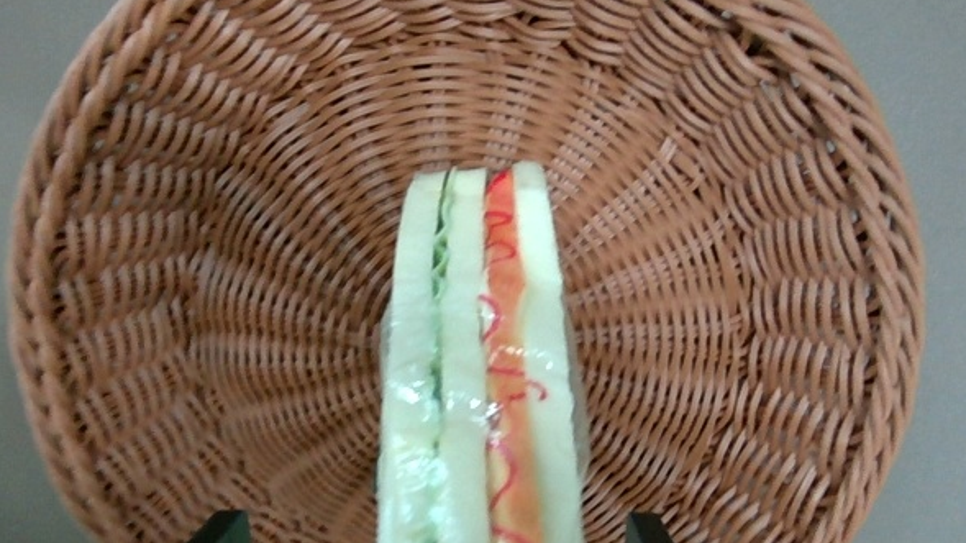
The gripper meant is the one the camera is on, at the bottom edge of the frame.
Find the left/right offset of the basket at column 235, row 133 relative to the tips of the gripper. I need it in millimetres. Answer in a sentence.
The side-to-side move that centers the gripper on the basket at column 235, row 133 is 80 mm to the left.

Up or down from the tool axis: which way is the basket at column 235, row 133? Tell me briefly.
It's up in the gripper's frame.

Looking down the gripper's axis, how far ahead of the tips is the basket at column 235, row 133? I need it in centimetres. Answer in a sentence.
Only counting the approach direction, the basket at column 235, row 133 is forward of the fingertip plane by 8.6 cm.

